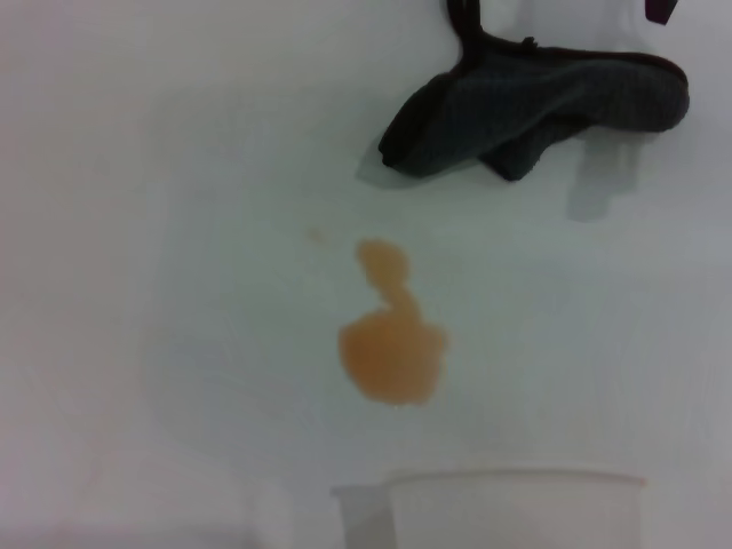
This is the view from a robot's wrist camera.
camera range to the rag near (538, 108) (millimetres) = 280
camera-to-stain near (388, 343) distance (millimetres) = 256
point (68, 58) z-depth (millimetres) = 294
